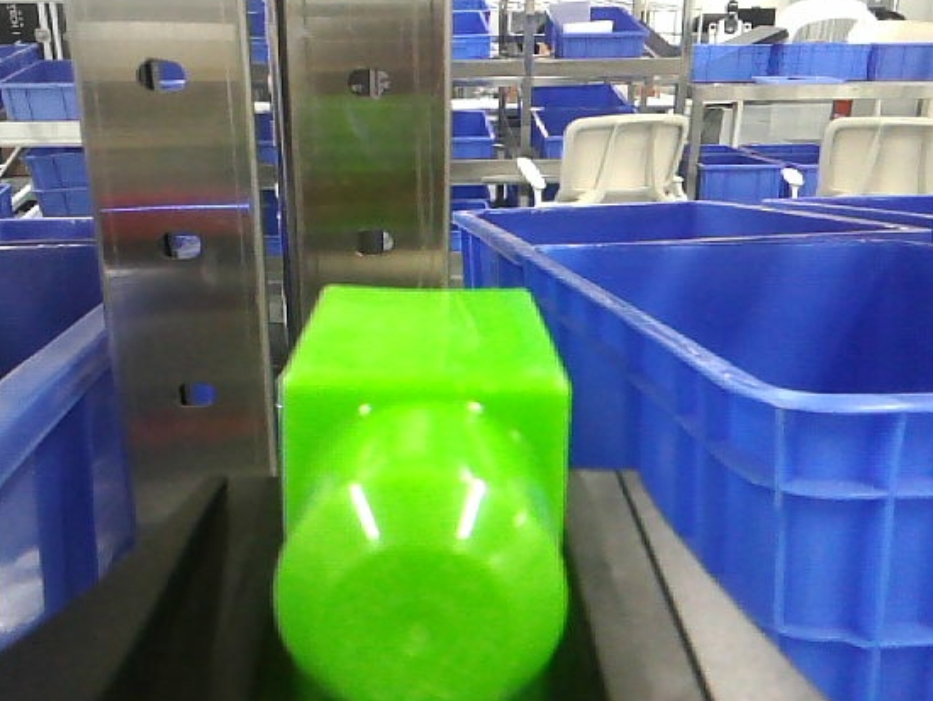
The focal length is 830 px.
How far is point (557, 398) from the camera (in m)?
0.09
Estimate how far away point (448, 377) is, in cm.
9.3
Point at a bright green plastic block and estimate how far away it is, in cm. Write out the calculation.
Pixel: (419, 586)
Opposite edges: (285, 509), (561, 514)
Size in pixels = √((561 − 285)² + (514 − 509)²) = 276 px
Actual size ≈ 2.9 cm
Depth = focal length × actual size ÷ size in pixels = 830 × 2.9 ÷ 276 = 8.7 cm
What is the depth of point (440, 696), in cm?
8.4
